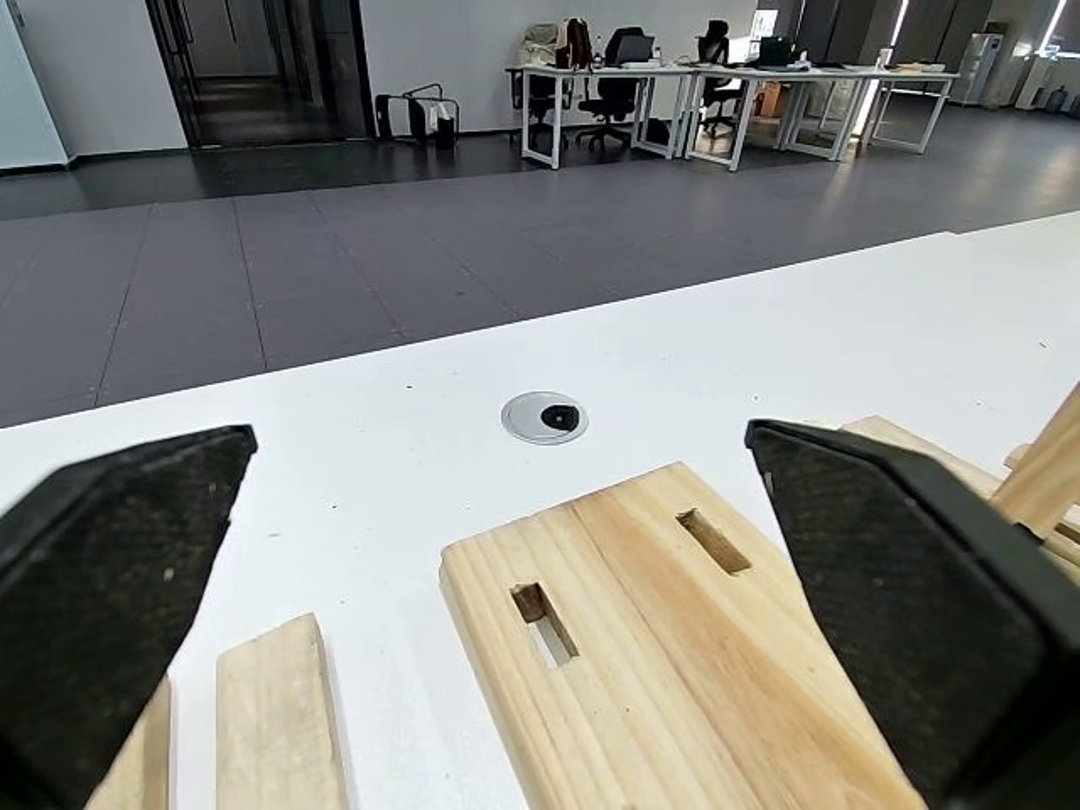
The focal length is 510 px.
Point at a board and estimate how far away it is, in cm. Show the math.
Pixel: (279, 755)
Endpoints: (217, 714), (332, 711)
Size in the image = √((332 - 217)² + (714 - 711)²) = 115 px
Real size ≈ 4.0 cm
Depth = focal length × real size / size in the image = 510 × 4.0 / 115 = 17.7 cm
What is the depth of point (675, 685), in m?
0.19
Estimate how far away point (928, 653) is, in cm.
5.7
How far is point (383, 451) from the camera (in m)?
0.34
